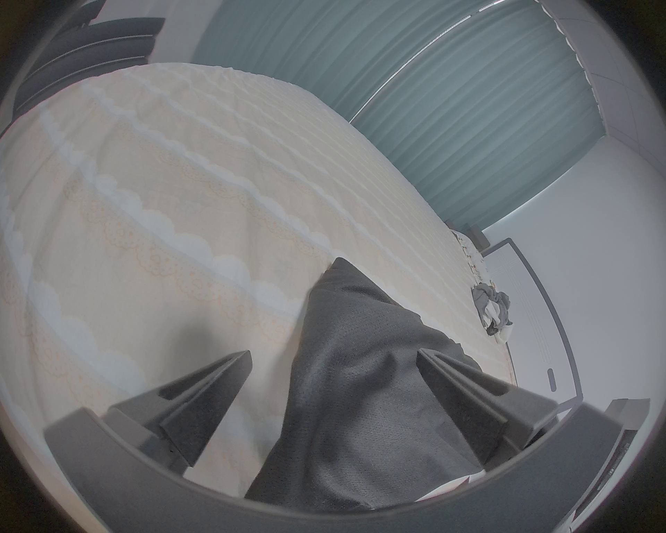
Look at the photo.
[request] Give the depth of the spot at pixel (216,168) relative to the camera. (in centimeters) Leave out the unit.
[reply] 12.8
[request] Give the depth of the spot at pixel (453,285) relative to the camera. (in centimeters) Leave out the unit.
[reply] 47.0
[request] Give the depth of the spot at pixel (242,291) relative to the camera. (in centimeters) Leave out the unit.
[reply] 10.0
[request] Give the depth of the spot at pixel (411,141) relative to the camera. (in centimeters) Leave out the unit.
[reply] 119.2
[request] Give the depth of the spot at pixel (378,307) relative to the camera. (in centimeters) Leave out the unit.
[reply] 14.0
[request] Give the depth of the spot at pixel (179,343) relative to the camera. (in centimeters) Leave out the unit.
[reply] 6.6
